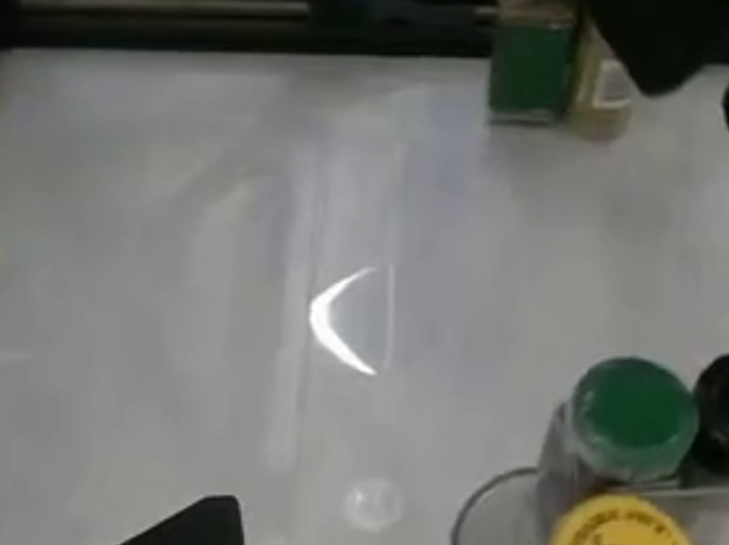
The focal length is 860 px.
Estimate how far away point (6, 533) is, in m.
0.377
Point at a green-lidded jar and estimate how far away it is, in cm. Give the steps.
Location: (628, 417)
Edge pixels: (540, 459), (690, 396)
Apparent size = √((690 − 540)² + (459 − 396)²) = 163 px
Actual size ≈ 5.9 cm
Distance = focal length × actual size / apparent size = 860 × 5.9 / 163 = 31.1 cm
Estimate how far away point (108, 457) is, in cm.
39.7
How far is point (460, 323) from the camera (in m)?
0.445
